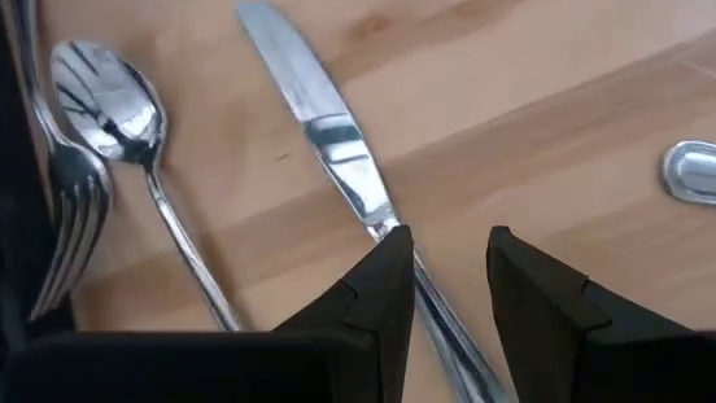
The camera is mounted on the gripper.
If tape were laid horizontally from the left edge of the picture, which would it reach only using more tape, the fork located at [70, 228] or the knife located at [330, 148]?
the knife
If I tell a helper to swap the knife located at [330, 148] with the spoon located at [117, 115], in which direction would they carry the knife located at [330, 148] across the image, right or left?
left
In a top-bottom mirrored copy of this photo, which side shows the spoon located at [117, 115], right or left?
left
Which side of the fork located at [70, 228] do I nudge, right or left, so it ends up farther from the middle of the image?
right
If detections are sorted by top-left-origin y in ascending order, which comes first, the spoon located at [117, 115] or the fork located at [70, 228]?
the spoon
